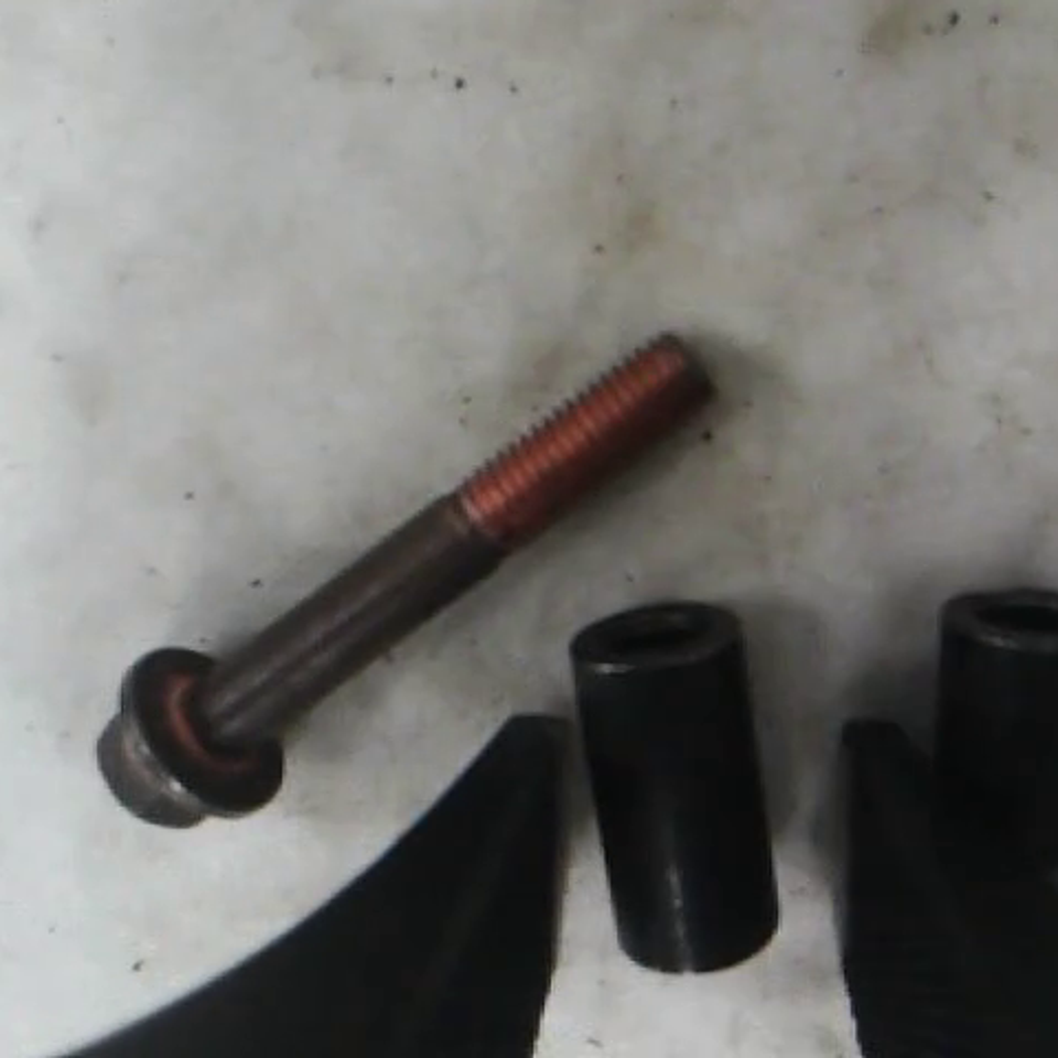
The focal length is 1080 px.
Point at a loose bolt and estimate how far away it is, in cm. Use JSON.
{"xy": [400, 583], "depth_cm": 11.1}
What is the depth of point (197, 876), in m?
0.133
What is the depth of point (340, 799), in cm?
12.8
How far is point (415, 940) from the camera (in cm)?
7.2
